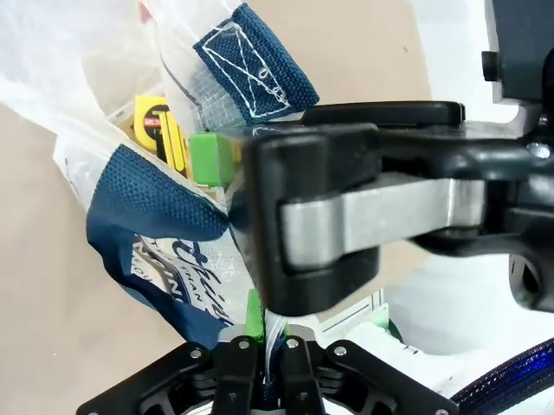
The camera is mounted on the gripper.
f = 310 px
How far away from the viewer does point column 59, row 392 sit?
Options: 11.0 centimetres | 6.6 centimetres | 30.5 centimetres | 18.3 centimetres
Answer: 30.5 centimetres
Could you estimate how far point column 48, row 258 is from the camera?
Options: 8.1 centimetres | 4.3 centimetres | 29.2 centimetres | 15.4 centimetres
Answer: 29.2 centimetres
Estimate how far from the lens point column 343, row 26 is.
Options: 82.1 centimetres | 44.2 centimetres | 23.8 centimetres | 152.6 centimetres
Answer: 44.2 centimetres
Need depth of point column 54, row 69 from the camera.
Options: 43.7 centimetres | 123.0 centimetres | 26.1 centimetres | 73.4 centimetres
Answer: 26.1 centimetres
What's the distance from my viewpoint to point column 9, row 168?
Options: 25.3 centimetres | 7.4 centimetres | 46.9 centimetres | 13.7 centimetres
Answer: 25.3 centimetres
Point column 15, row 201 vs point column 170, row 402: is the first one farther from the camera?
Options: Yes | No
Answer: Yes
How far is point column 59, row 392 away from point column 170, row 402?
Options: 14.6 centimetres | 39.6 centimetres | 8.8 centimetres | 24.0 centimetres
Answer: 39.6 centimetres
